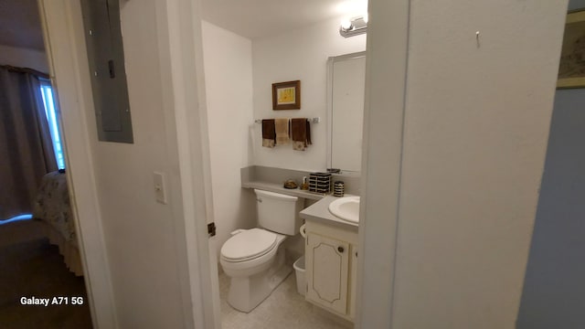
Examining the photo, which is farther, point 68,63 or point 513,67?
point 68,63

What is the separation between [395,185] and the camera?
45 cm

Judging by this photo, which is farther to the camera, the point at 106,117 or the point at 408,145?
the point at 106,117

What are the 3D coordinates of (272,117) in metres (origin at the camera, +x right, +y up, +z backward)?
(-0.19, 0.45, -2.23)

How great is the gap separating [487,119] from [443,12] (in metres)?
0.19

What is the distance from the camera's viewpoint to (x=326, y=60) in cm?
188

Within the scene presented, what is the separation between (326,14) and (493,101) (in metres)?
1.71

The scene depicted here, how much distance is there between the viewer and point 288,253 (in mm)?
2264

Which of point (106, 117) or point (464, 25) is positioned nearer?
point (464, 25)

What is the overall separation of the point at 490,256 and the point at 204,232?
806mm

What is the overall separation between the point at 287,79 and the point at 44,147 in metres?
3.72

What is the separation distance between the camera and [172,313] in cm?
95

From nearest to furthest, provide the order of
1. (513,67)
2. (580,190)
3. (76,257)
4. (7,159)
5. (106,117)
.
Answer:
1. (513,67)
2. (580,190)
3. (106,117)
4. (76,257)
5. (7,159)

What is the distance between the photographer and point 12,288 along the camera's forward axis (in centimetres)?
187

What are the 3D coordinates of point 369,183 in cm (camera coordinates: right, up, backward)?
(16, -4, -48)

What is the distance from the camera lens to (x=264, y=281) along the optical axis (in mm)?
1865

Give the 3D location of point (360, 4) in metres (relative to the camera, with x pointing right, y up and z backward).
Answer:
(0.47, 1.10, -1.60)

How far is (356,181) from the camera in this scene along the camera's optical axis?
6.07ft

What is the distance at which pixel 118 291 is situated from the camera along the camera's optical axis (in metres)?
1.26

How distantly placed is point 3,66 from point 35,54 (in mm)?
450

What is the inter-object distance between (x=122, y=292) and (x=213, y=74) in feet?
5.30

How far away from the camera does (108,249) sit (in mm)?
1257

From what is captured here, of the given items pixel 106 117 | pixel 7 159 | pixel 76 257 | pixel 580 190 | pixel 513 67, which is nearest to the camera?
pixel 513 67
